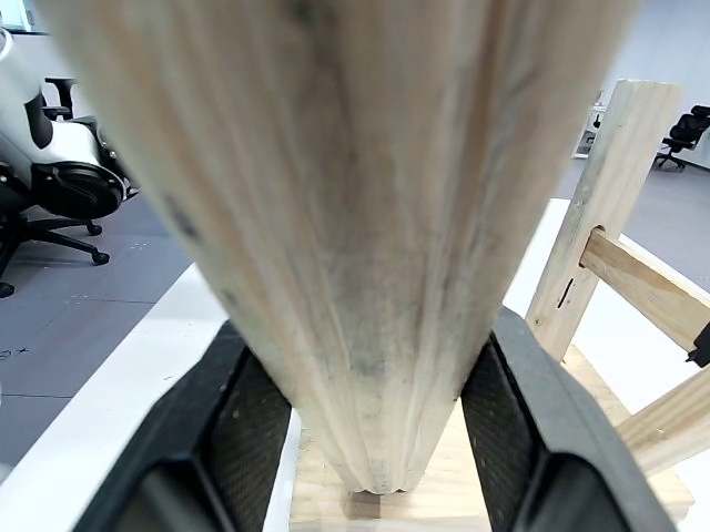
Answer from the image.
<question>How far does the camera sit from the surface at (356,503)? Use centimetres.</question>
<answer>17.9</answer>
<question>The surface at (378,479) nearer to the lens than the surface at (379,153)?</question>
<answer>No.</answer>
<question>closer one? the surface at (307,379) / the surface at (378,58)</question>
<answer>surface at (378,58)</answer>
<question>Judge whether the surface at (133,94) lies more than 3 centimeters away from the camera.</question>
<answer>Yes.</answer>
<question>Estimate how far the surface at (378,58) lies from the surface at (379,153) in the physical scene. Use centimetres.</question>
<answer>1.0</answer>
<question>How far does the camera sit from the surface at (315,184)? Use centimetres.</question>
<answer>4.5</answer>
